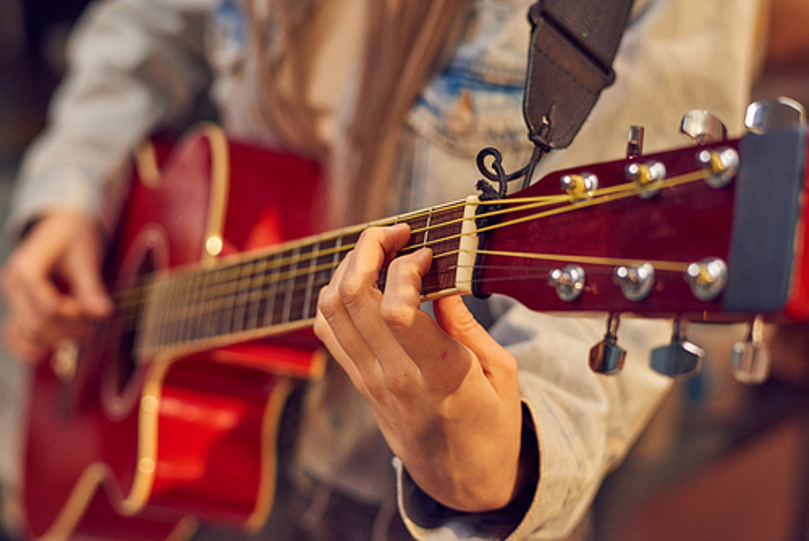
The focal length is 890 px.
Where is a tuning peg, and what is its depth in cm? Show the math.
Position in the image: (751, 355)
Endpoints: (748, 383), (756, 316)
Size in the image = √((756 - 748)² + (383 - 316)²) = 67 px
Actual size ≈ 3.3 cm
Depth = focal length × actual size / size in the image = 890 × 3.3 / 67 = 43.8 cm
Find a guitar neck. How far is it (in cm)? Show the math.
Position in the image: (287, 282)
Endpoints: (138, 324), (471, 234)
Size in the image = √((471 - 138)² + (324 - 234)²) = 345 px
Actual size ≈ 27.5 cm
Depth = focal length × actual size / size in the image = 890 × 27.5 / 345 = 70.9 cm
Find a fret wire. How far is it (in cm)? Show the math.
Position in the image: (309, 281)
Endpoints: (303, 318), (316, 242)
Size in the image = √((316 - 303)² + (318 - 242)²) = 77 px
Actual size ≈ 5.4 cm
Depth = focal length × actual size / size in the image = 890 × 5.4 / 77 = 62.4 cm
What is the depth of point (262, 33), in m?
0.861
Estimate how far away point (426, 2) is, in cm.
69.5
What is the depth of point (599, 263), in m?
0.466
